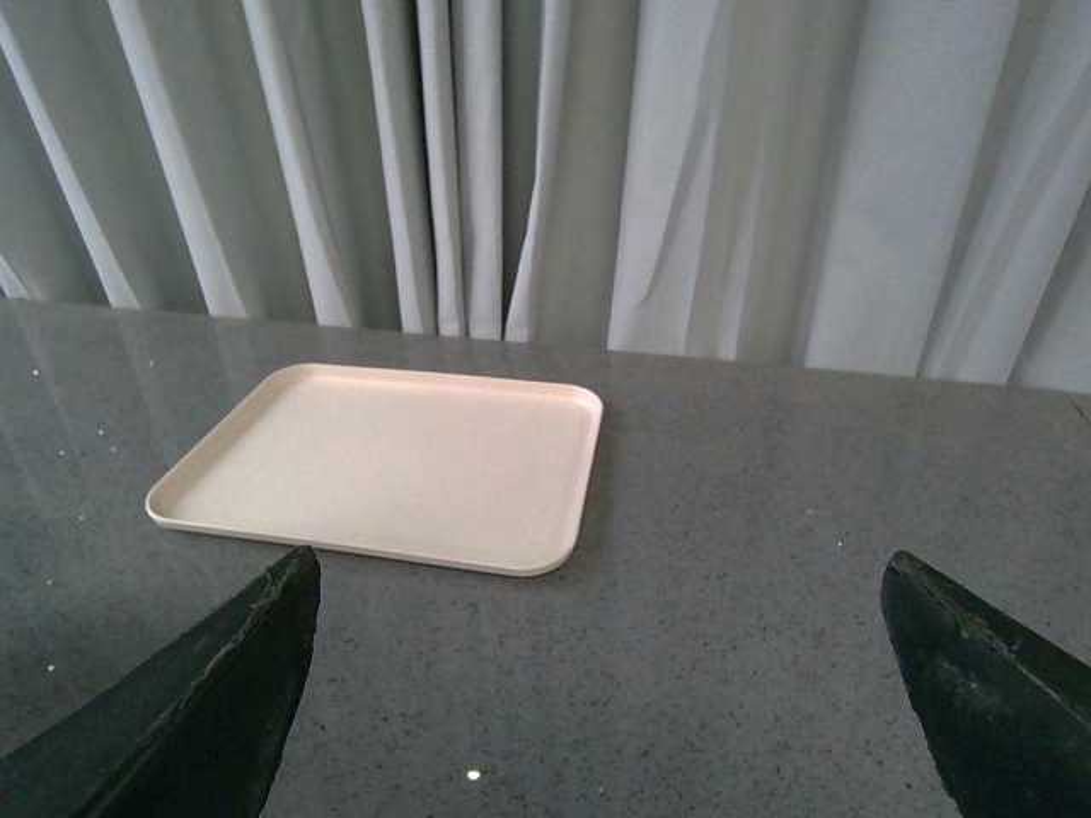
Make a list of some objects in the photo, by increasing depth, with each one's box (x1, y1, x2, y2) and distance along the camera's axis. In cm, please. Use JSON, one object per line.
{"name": "beige plastic tray", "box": [145, 365, 602, 576], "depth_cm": 51.9}
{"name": "white curtain", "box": [0, 0, 1091, 392], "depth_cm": 53.6}

